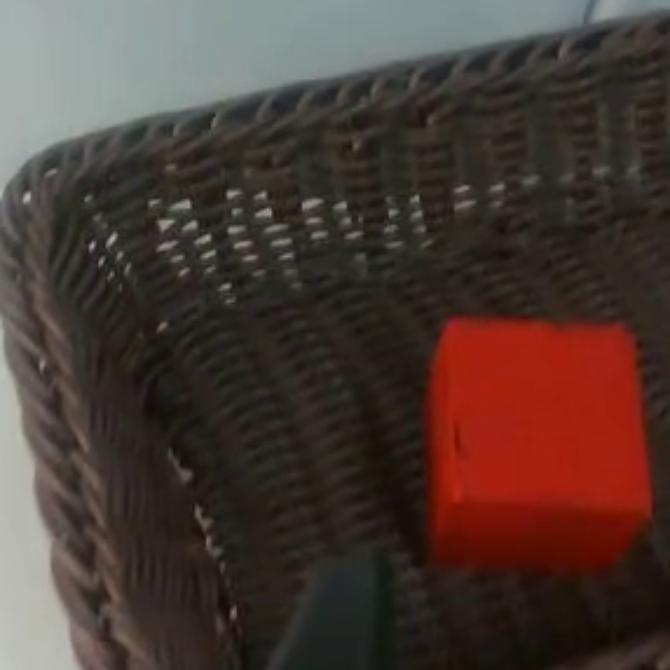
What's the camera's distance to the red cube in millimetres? Around 346 mm
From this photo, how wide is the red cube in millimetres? Around 52 mm
